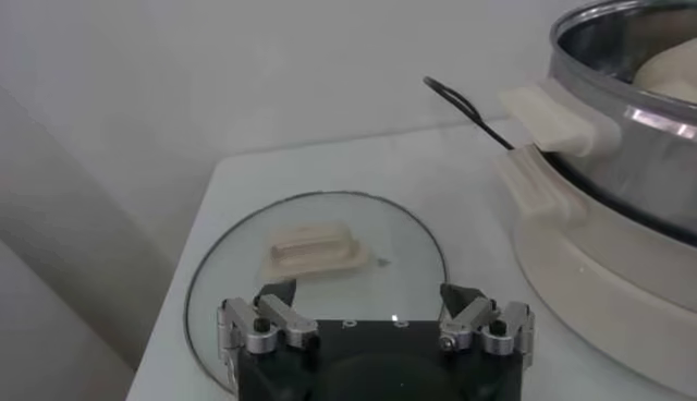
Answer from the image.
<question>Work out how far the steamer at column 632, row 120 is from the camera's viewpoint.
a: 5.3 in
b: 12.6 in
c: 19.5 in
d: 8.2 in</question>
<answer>d: 8.2 in</answer>
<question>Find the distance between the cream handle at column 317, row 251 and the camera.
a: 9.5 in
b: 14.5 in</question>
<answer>b: 14.5 in</answer>
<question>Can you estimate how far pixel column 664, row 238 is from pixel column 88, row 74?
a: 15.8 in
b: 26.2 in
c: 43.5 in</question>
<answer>b: 26.2 in</answer>
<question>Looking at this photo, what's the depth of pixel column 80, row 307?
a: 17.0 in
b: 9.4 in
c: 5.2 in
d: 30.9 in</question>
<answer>d: 30.9 in</answer>
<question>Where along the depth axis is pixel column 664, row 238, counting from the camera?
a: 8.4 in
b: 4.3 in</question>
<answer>a: 8.4 in</answer>
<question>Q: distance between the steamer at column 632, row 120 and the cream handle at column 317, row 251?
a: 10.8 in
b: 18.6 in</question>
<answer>a: 10.8 in</answer>
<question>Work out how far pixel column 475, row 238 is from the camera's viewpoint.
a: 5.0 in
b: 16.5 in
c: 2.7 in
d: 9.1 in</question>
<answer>b: 16.5 in</answer>
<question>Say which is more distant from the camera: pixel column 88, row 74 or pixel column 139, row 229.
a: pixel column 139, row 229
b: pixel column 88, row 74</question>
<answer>a: pixel column 139, row 229</answer>
